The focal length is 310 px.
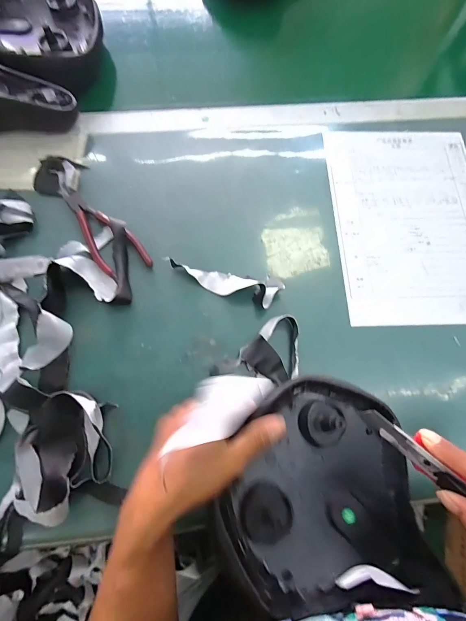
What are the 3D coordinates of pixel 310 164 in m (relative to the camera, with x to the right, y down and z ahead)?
(0.111, -0.207, 0.447)

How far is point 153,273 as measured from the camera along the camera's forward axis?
38.2 centimetres

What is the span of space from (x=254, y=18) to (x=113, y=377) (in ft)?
2.478

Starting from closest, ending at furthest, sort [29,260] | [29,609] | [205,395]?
[205,395], [29,260], [29,609]

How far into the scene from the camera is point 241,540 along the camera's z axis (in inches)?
9.51

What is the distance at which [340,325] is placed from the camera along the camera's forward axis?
1.316ft

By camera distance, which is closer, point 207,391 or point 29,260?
point 207,391

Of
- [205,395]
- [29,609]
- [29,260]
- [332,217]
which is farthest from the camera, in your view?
[29,609]

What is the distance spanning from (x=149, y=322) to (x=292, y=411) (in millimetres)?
186

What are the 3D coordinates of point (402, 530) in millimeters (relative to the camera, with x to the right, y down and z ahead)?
(148, 193, 275)

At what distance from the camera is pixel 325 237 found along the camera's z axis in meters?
0.404

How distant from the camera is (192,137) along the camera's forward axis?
0.456 meters

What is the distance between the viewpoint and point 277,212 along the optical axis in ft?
1.365

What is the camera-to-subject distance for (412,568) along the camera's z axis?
0.271 meters

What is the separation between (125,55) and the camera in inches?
20.79

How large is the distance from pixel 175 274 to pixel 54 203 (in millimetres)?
196

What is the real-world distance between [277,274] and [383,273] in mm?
133

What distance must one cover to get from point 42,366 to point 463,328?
479 mm

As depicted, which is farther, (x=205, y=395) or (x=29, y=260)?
(x=29, y=260)

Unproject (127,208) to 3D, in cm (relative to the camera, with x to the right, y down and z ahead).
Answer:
(-13.6, -13.1, 40.6)

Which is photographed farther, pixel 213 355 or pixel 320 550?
pixel 213 355

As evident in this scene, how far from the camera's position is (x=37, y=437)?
12.28 inches

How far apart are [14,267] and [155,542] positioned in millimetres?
332
